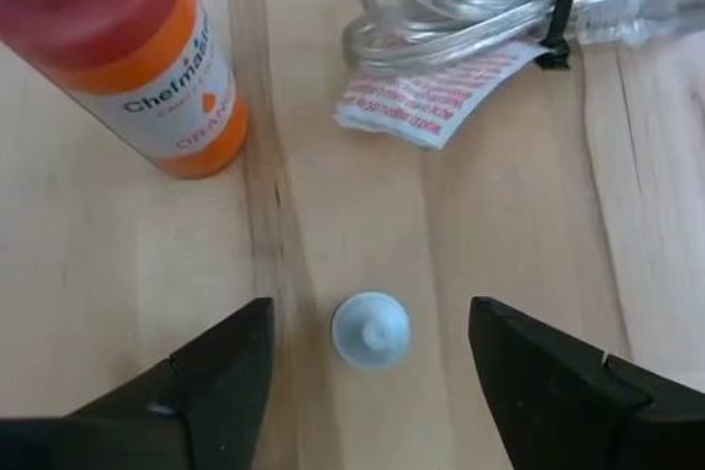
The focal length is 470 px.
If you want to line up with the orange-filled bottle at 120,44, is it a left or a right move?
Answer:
Left.
